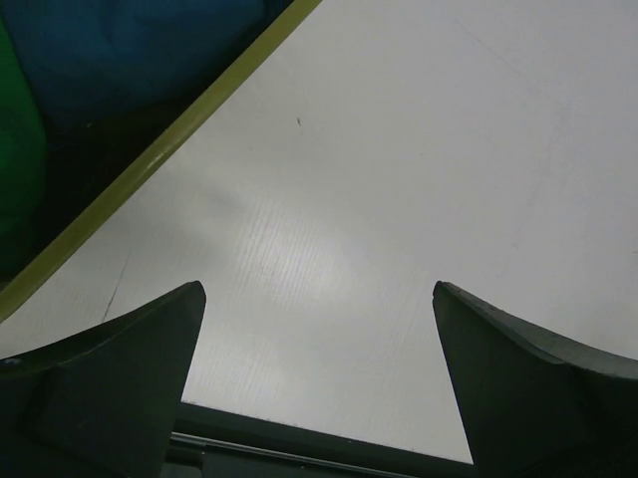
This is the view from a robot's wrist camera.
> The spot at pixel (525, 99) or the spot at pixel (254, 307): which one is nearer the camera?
The spot at pixel (254, 307).
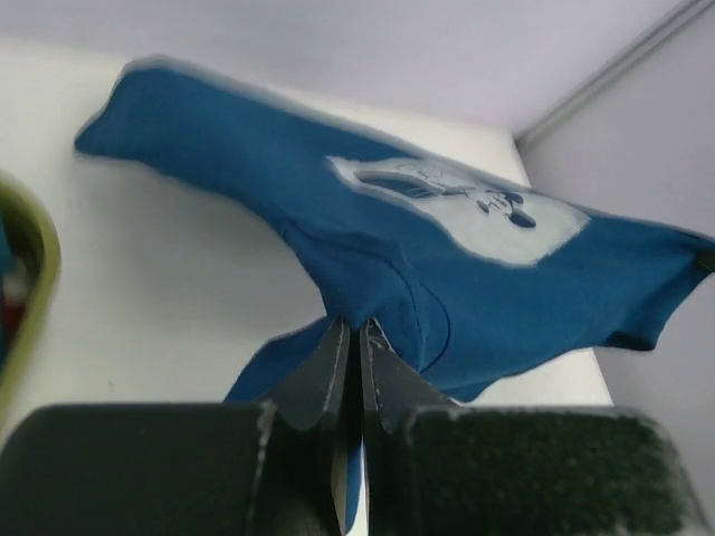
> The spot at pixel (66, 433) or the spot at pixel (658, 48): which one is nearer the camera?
The spot at pixel (66, 433).
